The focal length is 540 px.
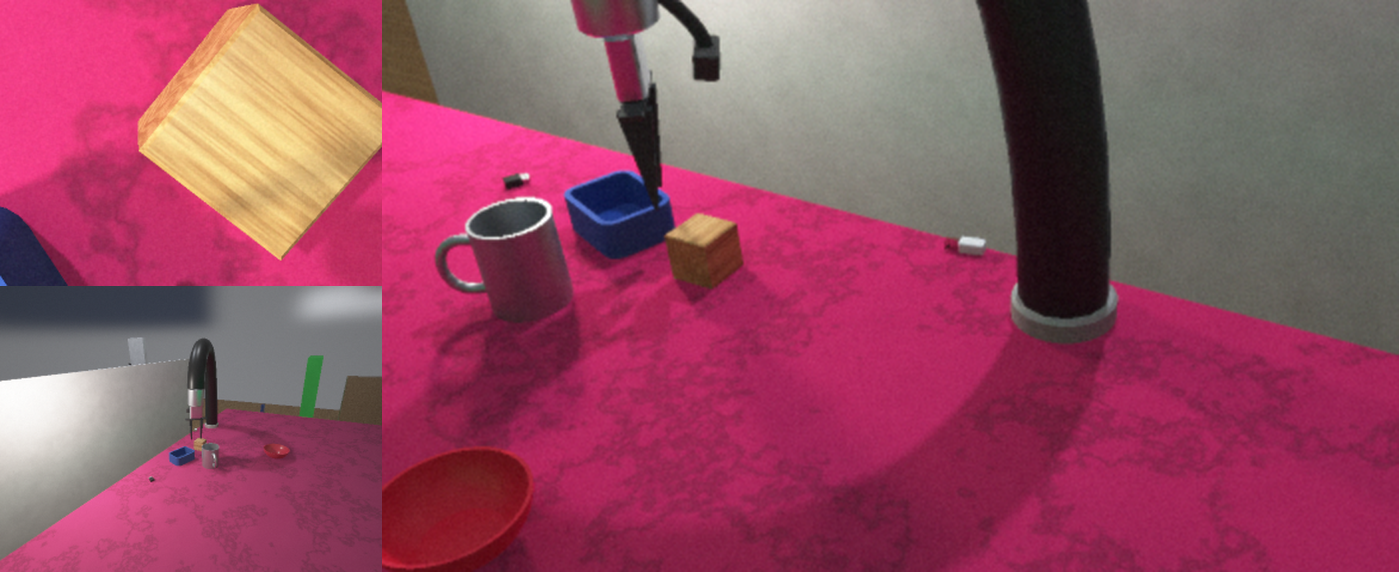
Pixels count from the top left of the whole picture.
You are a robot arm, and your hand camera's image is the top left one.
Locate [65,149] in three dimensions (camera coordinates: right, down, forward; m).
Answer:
(-0.044, 0.002, 0.185)

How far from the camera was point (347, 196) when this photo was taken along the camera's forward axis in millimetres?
198

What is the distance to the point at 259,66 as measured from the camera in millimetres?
137

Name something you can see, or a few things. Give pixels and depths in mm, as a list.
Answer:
- cube (264, 127): 141 mm

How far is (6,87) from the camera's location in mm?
179

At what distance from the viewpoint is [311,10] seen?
0.18m

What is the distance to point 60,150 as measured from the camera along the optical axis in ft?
0.61

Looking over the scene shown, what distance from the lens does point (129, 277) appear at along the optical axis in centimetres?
19.7

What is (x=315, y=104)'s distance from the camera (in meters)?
0.14

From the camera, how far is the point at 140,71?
0.18 m
